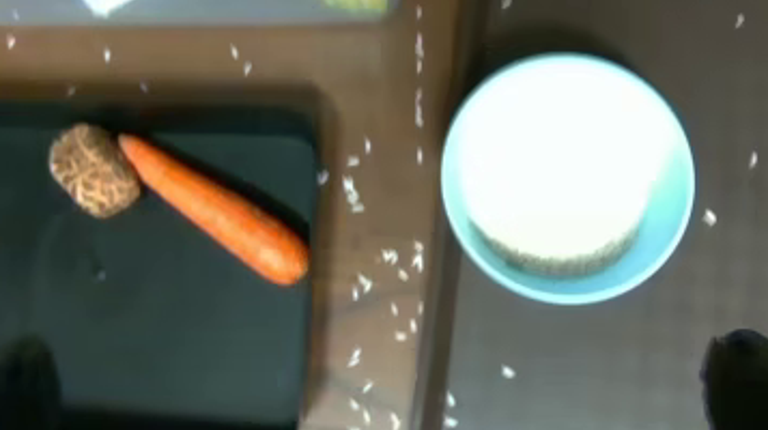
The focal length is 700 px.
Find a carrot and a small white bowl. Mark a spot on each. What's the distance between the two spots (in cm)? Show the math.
Carrot: at (244, 228), depth ~ 37.0 cm
Small white bowl: at (545, 84), depth ~ 36.1 cm
Offset in the image plane ~ 17.4 cm
Depth offset = 37.0 - 36.1 = 0.9 cm
Straight-line distance = sqrt(offset in the image plane**2 + depth offset**2) = sqrt(17.4**2 + 0.9**2) = 17.4 cm
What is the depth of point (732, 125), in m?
0.378
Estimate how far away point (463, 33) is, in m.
0.410
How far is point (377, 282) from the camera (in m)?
0.385
